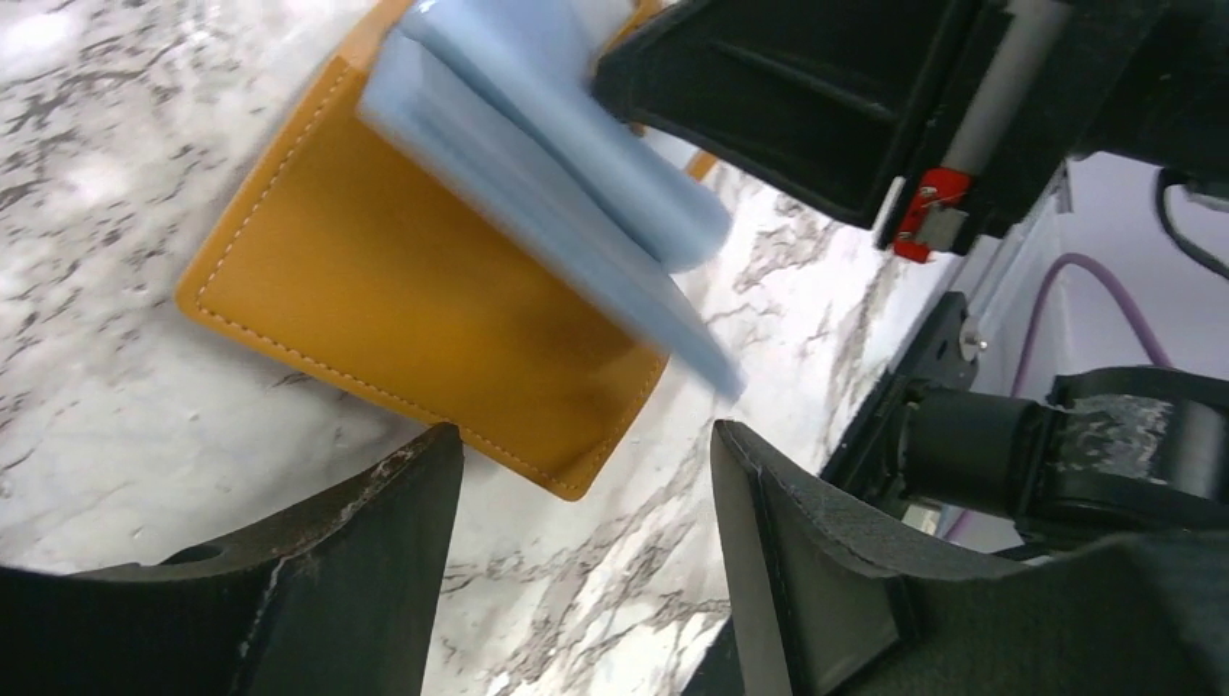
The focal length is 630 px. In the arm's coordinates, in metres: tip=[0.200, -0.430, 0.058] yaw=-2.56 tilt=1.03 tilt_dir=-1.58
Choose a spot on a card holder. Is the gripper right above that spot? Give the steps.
Card holder: pixel (422, 290)
Spot straight below the gripper: (528, 420)
Gap right in the picture ≈ -0.027 m
Gap up in the picture ≈ 0.035 m
Picture right, in the arm's axes = (cos(yaw), sin(yaw)) = (cos(-2.56), sin(-2.56)) = (-0.836, -0.549)
Picture up, in the arm's axes = (-sin(yaw), cos(yaw)) = (0.549, -0.836)
Move = gap right × picture right + gap up × picture up = -0.027 × (-0.836, -0.549) + 0.035 × (0.549, -0.836) = (0.042, -0.014) m
Goal = tip + move = (0.200, -0.430) + (0.042, -0.014) = (0.242, -0.444) m
Length of the move = √(0.042² + (-0.014)²) = 0.044 m
Lined up (within 0.02 m)? 0.044 ≥ 0.02, so no
